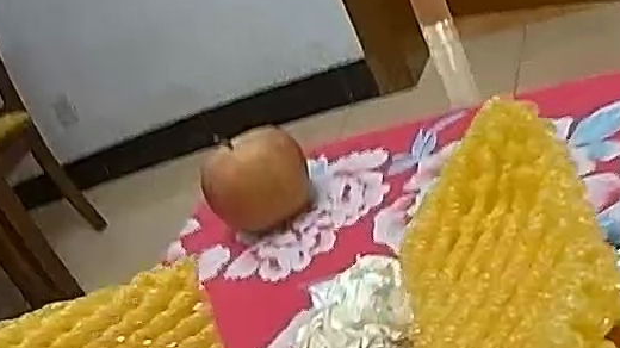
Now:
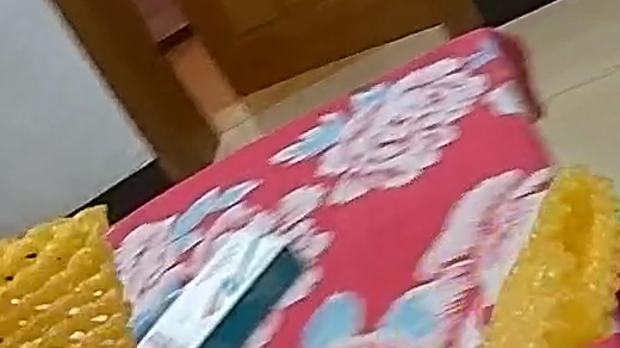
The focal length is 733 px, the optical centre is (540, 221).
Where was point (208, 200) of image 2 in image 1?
[619, 111]
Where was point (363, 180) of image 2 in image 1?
out of view
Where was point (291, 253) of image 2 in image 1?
out of view
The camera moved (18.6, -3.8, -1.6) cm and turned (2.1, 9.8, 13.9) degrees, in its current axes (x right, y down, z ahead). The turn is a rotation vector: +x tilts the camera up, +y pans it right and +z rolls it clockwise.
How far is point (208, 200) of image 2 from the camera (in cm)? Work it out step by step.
In image 1: (619, 111)
Lens distortion: too large to triangulate
Estimated depth ≈ 47.2 cm
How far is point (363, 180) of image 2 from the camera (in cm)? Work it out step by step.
In image 1: out of view, so can't triangulate
Estimated depth ≈ 40.4 cm
